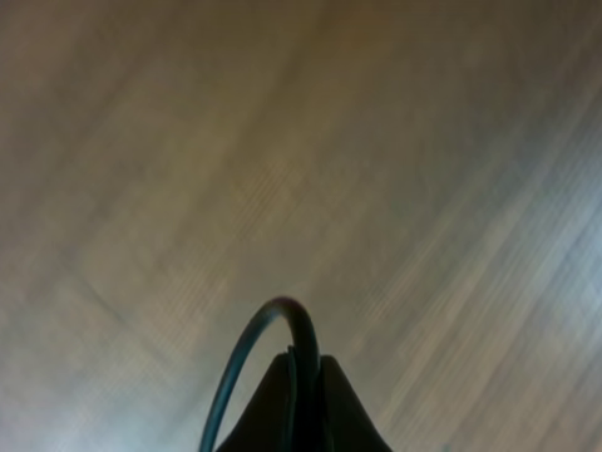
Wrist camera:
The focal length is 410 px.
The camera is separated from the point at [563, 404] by 22.9 centimeters.
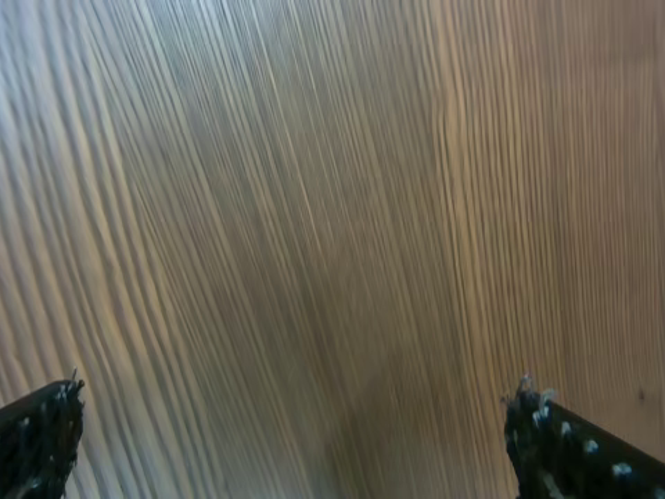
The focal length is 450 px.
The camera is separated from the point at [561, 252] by 20.8 centimeters.
